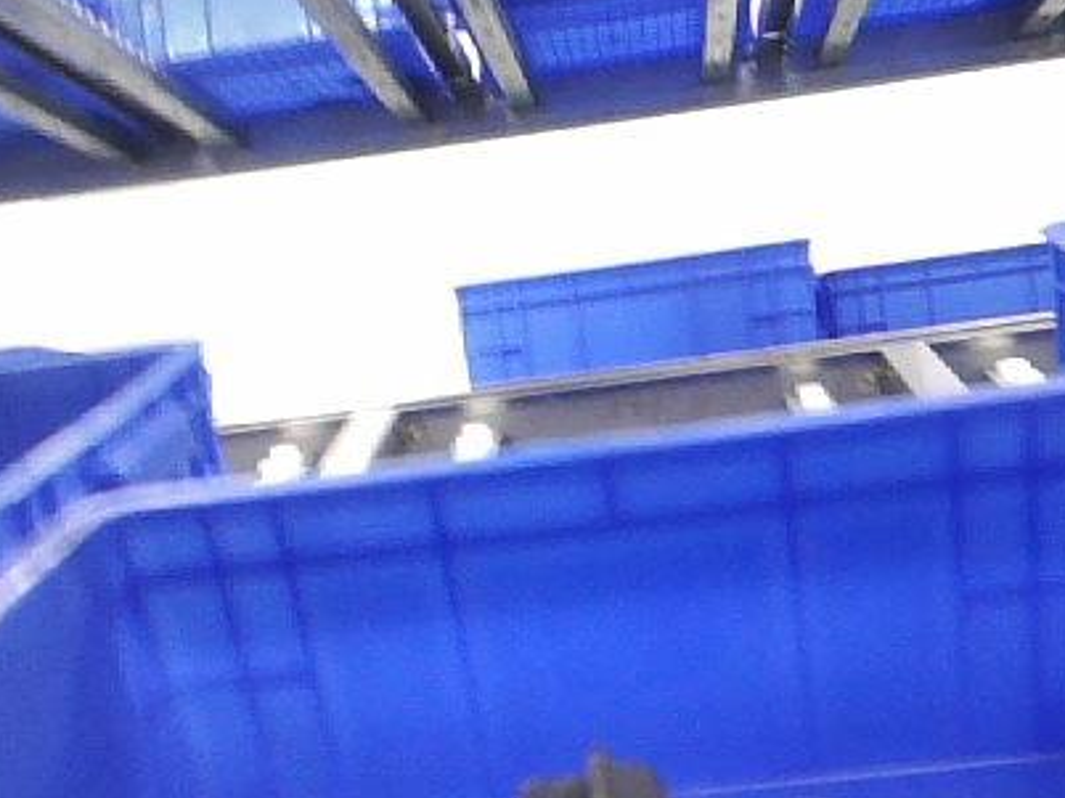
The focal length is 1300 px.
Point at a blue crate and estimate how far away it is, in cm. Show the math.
Location: (687, 306)
Endpoints: (467, 336), (813, 289)
Span in the image = sqrt((813 - 467)^2 + (336 - 289)^2) = 349 px
Physical span ≈ 41.3 cm
Distance = focal length * physical span / span in the image = 1300 * 41.3 / 349 = 153.8 cm
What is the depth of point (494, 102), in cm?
207.5
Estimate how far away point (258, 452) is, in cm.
119.9
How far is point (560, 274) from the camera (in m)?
1.550
